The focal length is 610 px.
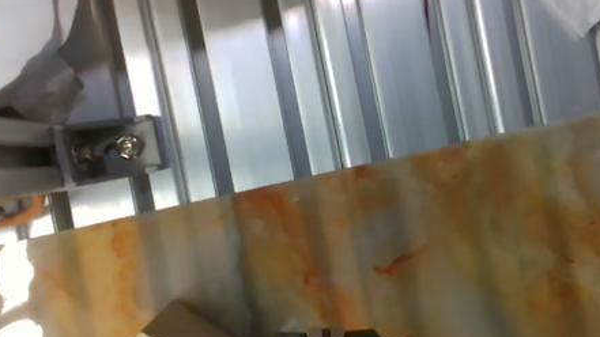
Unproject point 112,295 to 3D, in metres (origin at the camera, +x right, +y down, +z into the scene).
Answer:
(-0.092, 0.063, 0.310)

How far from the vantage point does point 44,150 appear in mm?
265

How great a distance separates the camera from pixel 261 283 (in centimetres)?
30.8

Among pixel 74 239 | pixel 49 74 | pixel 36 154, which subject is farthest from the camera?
pixel 74 239

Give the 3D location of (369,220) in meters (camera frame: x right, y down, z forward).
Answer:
(0.035, 0.026, 0.306)

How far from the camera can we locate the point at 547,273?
0.303m

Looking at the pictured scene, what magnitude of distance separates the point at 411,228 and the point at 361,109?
0.065m

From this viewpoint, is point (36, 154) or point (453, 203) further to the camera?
point (453, 203)

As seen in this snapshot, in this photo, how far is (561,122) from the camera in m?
0.304

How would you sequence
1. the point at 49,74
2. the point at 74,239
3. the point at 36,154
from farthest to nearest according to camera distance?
the point at 74,239 > the point at 49,74 > the point at 36,154

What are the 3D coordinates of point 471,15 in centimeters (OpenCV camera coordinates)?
(8.6, -7.7, 30.6)

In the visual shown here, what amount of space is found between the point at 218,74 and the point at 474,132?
0.132m

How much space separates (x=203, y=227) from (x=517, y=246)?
0.158m

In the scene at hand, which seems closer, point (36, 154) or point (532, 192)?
point (36, 154)

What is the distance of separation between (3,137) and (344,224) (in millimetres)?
155

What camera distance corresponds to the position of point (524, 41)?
30.5cm

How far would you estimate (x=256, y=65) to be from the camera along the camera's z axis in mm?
309

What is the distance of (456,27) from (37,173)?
8.04 inches

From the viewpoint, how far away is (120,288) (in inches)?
12.20

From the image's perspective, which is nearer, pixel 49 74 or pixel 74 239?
pixel 49 74

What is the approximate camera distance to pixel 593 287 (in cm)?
30.3

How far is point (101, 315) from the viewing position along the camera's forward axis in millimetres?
310

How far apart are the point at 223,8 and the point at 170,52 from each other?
1.34 inches
